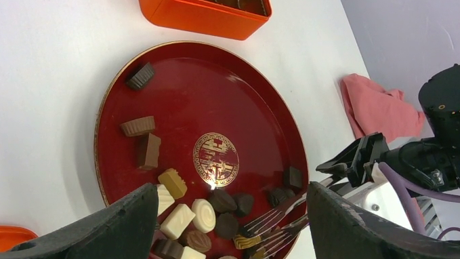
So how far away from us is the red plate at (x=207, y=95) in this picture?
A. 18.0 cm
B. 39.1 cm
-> B.
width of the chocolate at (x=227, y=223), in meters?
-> 0.027 m.
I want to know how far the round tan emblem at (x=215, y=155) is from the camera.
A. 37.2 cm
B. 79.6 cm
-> A.
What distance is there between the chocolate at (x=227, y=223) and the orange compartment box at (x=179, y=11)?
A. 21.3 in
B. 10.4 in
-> B.
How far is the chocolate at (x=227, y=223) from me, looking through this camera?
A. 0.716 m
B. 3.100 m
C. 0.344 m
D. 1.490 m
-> C.
